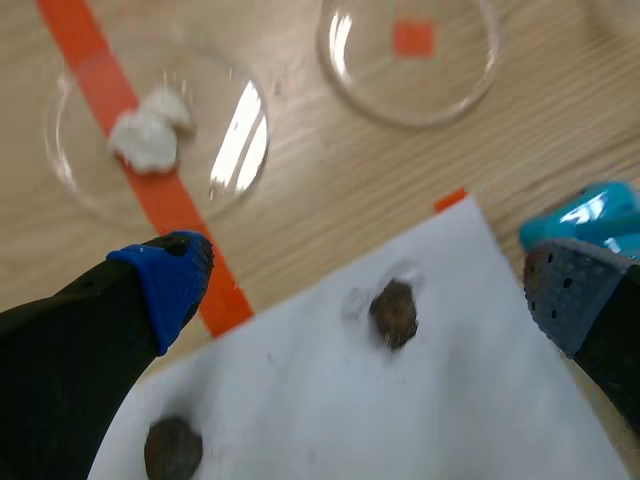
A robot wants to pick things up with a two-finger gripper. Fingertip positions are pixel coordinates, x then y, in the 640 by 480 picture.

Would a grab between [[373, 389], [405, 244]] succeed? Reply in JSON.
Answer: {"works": true}

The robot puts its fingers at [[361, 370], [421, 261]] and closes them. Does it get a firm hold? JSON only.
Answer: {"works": true}

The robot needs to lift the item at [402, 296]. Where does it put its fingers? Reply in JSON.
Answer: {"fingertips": [[345, 316], [428, 315]]}

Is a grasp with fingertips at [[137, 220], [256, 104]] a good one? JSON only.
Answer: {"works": false, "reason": "slips"}

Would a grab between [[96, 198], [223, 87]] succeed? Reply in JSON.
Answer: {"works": true}

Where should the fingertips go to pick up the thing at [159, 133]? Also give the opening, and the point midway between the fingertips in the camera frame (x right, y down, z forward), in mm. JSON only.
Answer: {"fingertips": [[121, 102], [201, 178]], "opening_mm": 49, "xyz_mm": [-71, -47, 171]}

